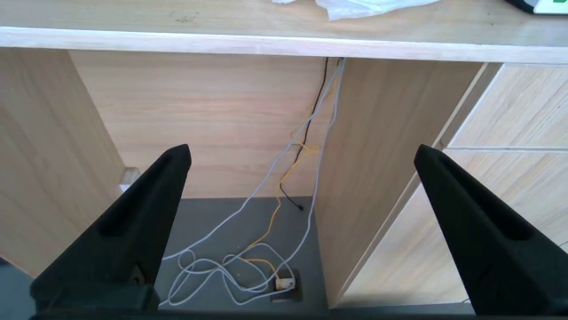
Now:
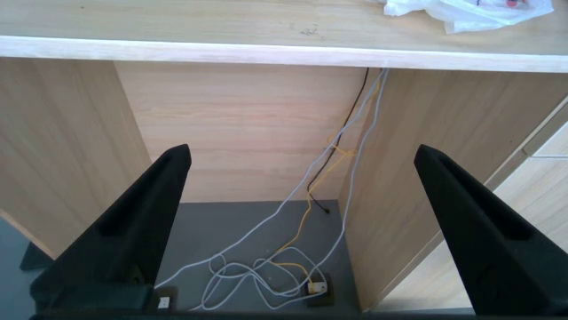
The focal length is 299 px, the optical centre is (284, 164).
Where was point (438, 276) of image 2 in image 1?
[393, 270]
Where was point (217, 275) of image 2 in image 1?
[186, 270]
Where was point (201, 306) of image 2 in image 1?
[167, 301]
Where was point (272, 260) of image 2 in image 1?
[241, 255]
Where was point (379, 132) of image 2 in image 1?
[340, 127]
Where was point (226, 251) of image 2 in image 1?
[194, 246]
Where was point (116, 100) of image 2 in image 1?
[74, 94]
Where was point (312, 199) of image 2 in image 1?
[285, 196]
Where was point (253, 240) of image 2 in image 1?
[224, 236]
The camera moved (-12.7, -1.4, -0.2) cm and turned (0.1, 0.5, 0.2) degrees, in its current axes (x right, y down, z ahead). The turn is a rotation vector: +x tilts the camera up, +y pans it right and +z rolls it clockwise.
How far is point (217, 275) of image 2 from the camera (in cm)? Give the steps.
In image 1: (186, 270)
Lens distortion: small
With the camera's turn undone = (186, 270) rotated by (-0.1, -0.5, -0.2) degrees = (183, 271)
Parallax in x = 183 − 217 = -34 px
Pixels from centre = 183 − 284 = -101 px
Depth = (focal length × move right − pixels from centre × move ahead) ÷ parallax = (299 × (-12.7) − (-101) × (-0.2)) ÷ (-34) = (-3797.3 − 20.2) ÷ (-34) = -3817.5 ÷ (-34) = 112.3 cm
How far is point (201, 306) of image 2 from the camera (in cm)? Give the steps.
In image 1: (167, 301)
Lens distortion: small
With the camera's turn undone = (167, 301) rotated by (-0.1, -0.5, -0.2) degrees = (164, 303)
Parallax in x = 164 − 201 = -37 px
Pixels from centre = 164 − 284 = -120 px
Depth = (focal length × move right − pixels from centre × move ahead) ÷ parallax = (299 × (-12.7) − (-120) × (-0.2)) ÷ (-37) = (-3797.3 − 24) ÷ (-37) = -3821.3 ÷ (-37) = 103.3 cm
